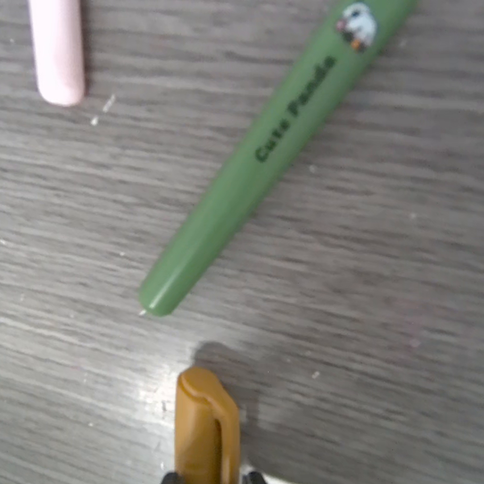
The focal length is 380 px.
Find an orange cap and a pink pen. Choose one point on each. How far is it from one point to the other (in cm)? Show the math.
Orange cap: at (207, 416), depth ≈ 9.2 cm
Pink pen: at (44, 1), depth ≈ 8.5 cm
Offset in the image plane ≈ 9.6 cm
Depth offset = 9.2 - 8.5 = 0.7 cm
Straight-line distance = sqrt(offset in the image plane^2 + depth offset^2) = sqrt(9.6^2 + 0.7^2) = 9.6 cm
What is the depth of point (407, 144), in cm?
7.8
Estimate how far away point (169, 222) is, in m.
0.096
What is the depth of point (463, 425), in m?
0.086
